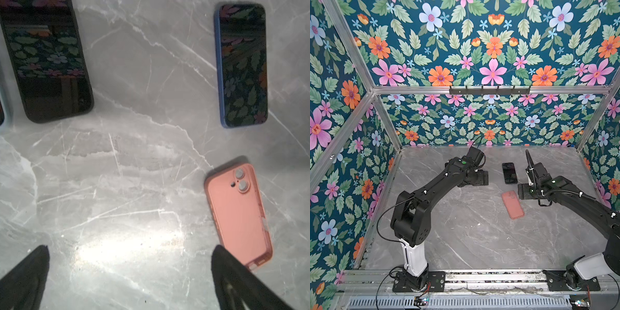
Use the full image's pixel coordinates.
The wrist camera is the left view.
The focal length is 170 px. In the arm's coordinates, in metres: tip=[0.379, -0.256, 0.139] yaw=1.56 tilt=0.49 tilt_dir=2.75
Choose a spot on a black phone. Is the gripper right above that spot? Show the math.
Black phone: pixel (47, 59)
Where the gripper would land: (110, 199)
Error right in the image ≈ -0.069 m
Error up in the image ≈ 0.146 m
Image right, in the arm's axes = (cos(yaw), sin(yaw)) = (cos(1.56), sin(1.56)) = (0.011, 1.000)
Image up, in the arm's axes = (-sin(yaw), cos(yaw)) = (-1.000, 0.011)
Move = error right × image right + error up × image up = -0.069 × (0.011, 1.000) + 0.146 × (-1.000, 0.011) = (-0.147, -0.067) m
Target = tip + move = (0.379, -0.256) + (-0.147, -0.067) = (0.232, -0.323) m
Length of the move = √((-0.147)² + (-0.067)²) = 0.162 m
Lined up (within 0.02 m)? 0.162 ≥ 0.02, so no
